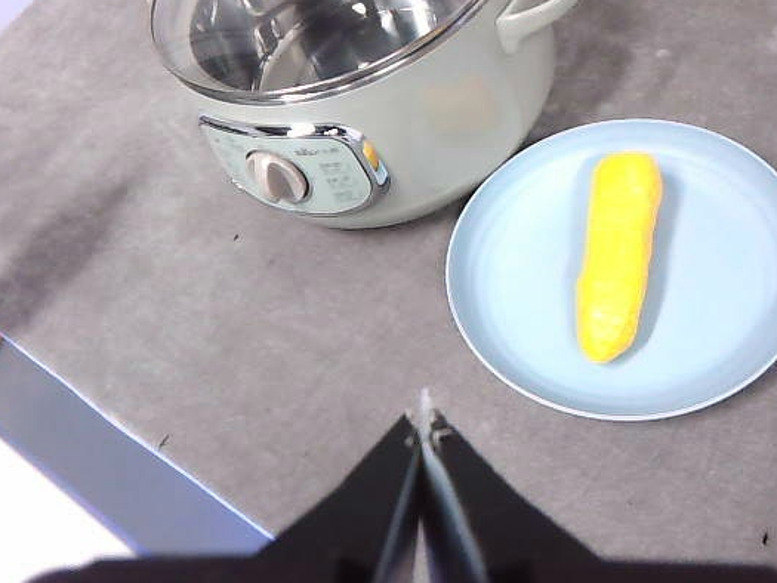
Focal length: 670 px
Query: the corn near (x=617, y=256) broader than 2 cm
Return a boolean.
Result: true
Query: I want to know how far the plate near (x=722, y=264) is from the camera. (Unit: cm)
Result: 38.0 cm
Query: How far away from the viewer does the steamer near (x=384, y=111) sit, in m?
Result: 0.361 m
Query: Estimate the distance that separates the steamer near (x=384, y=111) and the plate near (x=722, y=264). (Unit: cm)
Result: 20.9 cm
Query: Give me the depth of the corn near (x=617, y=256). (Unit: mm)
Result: 364 mm
